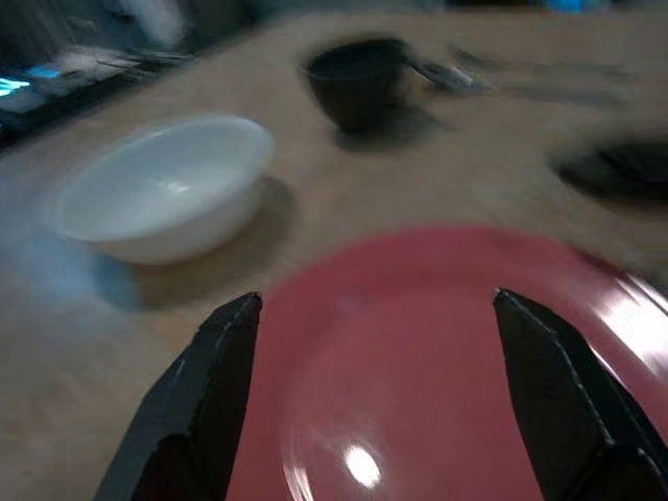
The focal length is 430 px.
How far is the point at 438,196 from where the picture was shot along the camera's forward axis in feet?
1.010

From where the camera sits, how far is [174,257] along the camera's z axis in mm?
284

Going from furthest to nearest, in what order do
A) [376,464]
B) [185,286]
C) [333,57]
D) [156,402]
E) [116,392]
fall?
1. [333,57]
2. [185,286]
3. [116,392]
4. [376,464]
5. [156,402]

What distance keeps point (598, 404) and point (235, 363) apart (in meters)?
0.064

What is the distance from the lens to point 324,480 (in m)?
0.173

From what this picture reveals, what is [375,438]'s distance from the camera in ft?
0.594

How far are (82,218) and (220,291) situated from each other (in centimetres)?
12.6

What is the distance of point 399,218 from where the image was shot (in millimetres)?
296

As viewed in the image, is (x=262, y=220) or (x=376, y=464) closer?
(x=376, y=464)

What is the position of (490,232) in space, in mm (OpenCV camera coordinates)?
(94, -10, 265)

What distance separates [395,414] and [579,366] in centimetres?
12.7

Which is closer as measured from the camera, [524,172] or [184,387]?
[184,387]

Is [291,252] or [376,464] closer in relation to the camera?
[376,464]

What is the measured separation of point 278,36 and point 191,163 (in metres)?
0.514

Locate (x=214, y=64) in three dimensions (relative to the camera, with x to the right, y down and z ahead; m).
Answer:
(-0.204, -0.308, 0.728)

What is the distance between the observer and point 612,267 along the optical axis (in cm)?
22.3

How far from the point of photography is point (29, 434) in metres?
0.225

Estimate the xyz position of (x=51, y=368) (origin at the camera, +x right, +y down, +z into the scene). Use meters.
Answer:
(-0.168, 0.071, 0.256)

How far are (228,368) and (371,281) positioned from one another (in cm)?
17.5

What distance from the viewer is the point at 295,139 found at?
417 millimetres

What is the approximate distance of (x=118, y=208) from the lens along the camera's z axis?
0.332 meters

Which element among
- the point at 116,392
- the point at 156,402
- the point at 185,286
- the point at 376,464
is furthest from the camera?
the point at 185,286

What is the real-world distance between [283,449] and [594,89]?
1.277 ft
